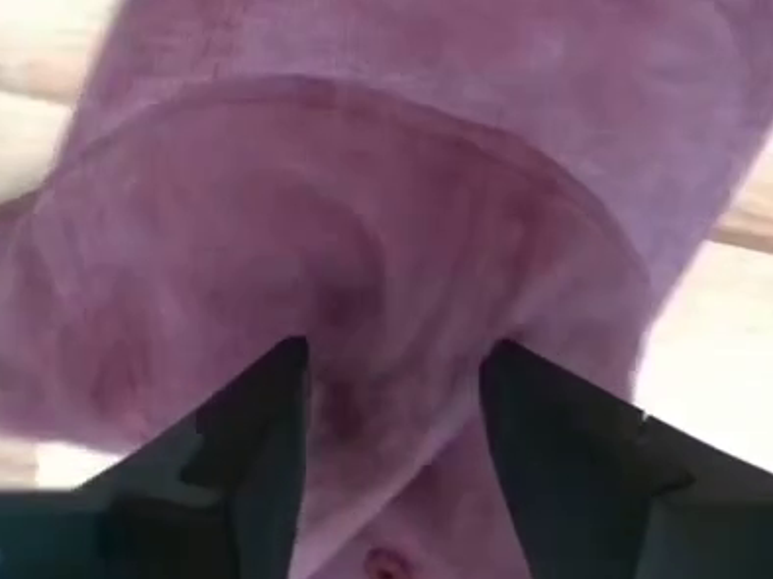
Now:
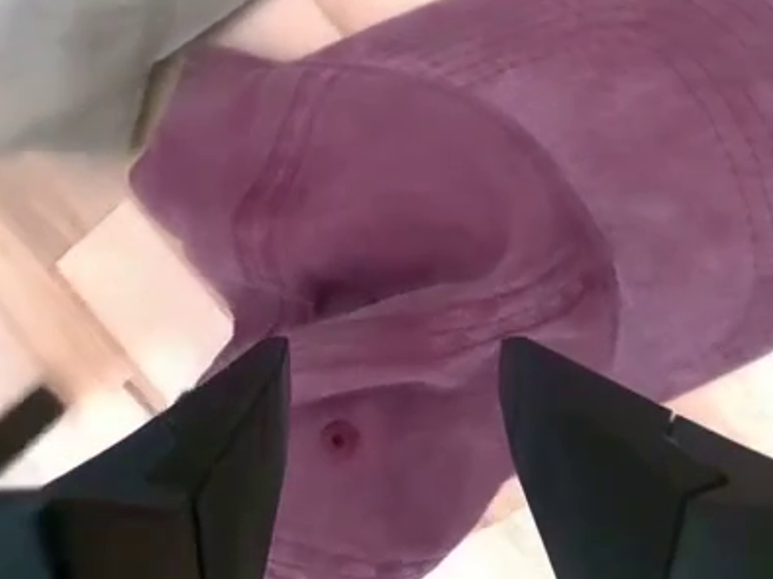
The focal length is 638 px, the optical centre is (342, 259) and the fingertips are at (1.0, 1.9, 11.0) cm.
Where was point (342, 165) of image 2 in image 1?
[153, 289]
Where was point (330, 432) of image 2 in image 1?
[375, 565]
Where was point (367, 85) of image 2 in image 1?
[118, 163]
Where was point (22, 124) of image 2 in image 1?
out of view
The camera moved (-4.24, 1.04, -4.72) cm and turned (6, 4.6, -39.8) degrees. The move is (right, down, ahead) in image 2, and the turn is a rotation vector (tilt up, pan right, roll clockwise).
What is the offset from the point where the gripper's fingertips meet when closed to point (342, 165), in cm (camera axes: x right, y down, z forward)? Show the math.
In image 1: (153, 289)
Lens distortion: small
With the camera's turn undone = (153, 289) rotated by (-6, -4.6, 39.8) degrees = (103, 203)
Shift in x = 103 - 342 = -239 px
Pixels from centre = 103 - 342 = -239 px
Depth = (focal length · move right - pixels from centre · move ahead) / shift = (638 · (-4.24) - (-239) · (-4.72)) / (-239) = (-2705.12 - 1128.08) / (-239) = -3833.2 / (-239) = 16.0 cm
Right of the camera = (x - centre x) · depth / focal length = (342 - 342) · 16.0 / 638 = 0.0 cm
Down from the camera = (y - centre y) · depth / focal length = (165 - 259) · 16.0 / 638 = -2.4 cm
Offset = (right, down, depth) - fingertips = (0.0, -2.4, 16.0) - (1.0, 1.9, 11.0) = (-1.0, -4.3, 5.0) cm
Is that point where the fingertips would close? no
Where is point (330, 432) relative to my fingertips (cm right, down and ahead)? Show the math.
In image 1: (375, 565)
Lens distortion: small
With the camera's turn undone = (375, 565) rotated by (-6, -4.6, 39.8) degrees = (87, 579)
Shift in x = 87 - 330 = -243 px
Pixels from centre = 87 - 342 = -255 px
Depth = (focal length · move right - pixels from centre · move ahead) / shift = (638 · (-4.24) - (-255) · (-4.72)) / (-243) = (-2705.12 - 1203.6) / (-243) = -3908.72 / (-243) = 16.1 cm
Right of the camera = (x - centre x) · depth / focal length = (330 - 342) · 16.1 / 638 = -0.3 cm
Down from the camera = (y - centre y) · depth / focal length = (432 - 259) · 16.1 / 638 = 4.4 cm
Offset = (right, down, depth) - fingertips = (-0.3, 4.4, 16.1) - (1.0, 1.9, 11.0) = (-1.3, 2.5, 5.1) cm
Is that point where the fingertips would close? no
